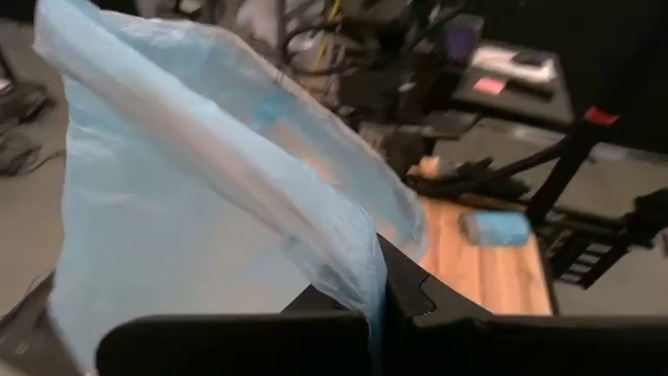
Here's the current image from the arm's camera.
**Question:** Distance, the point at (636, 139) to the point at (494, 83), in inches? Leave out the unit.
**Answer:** 80.6

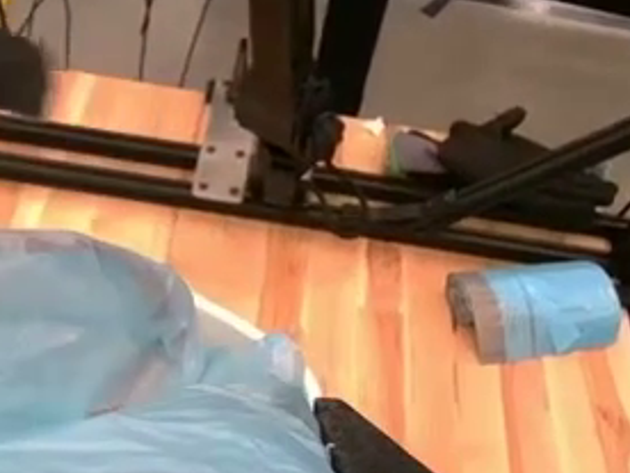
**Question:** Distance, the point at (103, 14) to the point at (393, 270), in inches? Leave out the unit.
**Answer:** 66.8

